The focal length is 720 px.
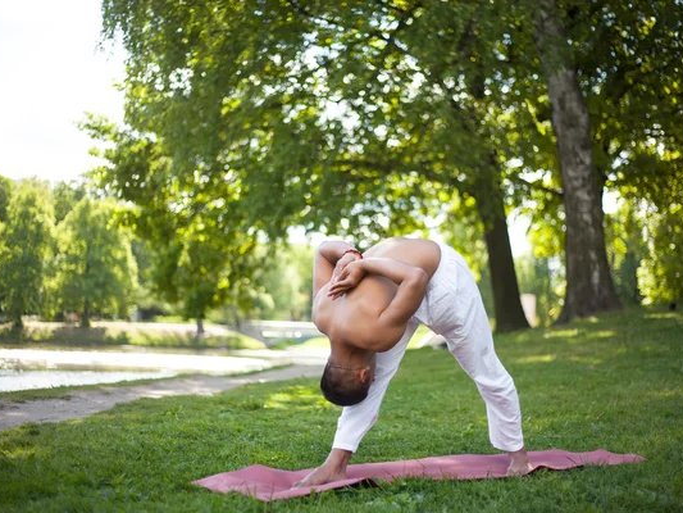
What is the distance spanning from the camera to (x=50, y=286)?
14208 millimetres

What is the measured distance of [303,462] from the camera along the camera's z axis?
5310 millimetres

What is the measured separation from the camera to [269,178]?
49.9ft

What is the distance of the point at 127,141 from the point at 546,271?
31.0 metres

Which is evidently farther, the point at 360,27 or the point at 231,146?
the point at 231,146

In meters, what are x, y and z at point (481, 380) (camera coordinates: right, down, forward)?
(0.92, 0.81, 4.75)

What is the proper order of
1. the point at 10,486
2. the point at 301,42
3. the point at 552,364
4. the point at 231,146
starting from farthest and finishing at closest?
1. the point at 231,146
2. the point at 301,42
3. the point at 552,364
4. the point at 10,486

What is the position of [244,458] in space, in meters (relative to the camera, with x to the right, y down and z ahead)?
(-0.72, 1.48, 5.33)

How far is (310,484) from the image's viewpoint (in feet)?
14.6

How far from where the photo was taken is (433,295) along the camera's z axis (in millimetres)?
4629

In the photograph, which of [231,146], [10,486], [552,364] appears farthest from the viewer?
[231,146]

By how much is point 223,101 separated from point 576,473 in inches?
521

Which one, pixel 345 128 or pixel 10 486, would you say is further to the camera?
pixel 345 128

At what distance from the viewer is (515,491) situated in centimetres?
419

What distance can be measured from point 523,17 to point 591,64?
4315 mm

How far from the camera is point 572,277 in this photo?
1570 cm

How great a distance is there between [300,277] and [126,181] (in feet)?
177

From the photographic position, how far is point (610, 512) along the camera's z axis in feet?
12.1

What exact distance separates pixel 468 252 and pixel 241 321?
2373cm

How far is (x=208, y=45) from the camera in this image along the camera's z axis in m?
14.4

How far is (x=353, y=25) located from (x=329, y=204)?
11.7 feet

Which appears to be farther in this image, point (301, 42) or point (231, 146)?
point (231, 146)

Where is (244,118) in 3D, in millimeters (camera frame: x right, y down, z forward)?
(-2022, -2861, 15044)
